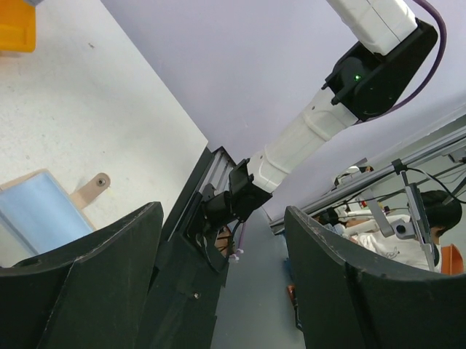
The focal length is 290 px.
> How far do the fingertips need to slide left or right to match up with the yellow bin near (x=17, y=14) in cm? Tell me briefly.
Around 26.5 centimetres left.
> Compute the distance along the gripper's forward axis from the finger tips to the yellow bin. Answer in cm. Tell me briefly.
Something like 29.4 centimetres.
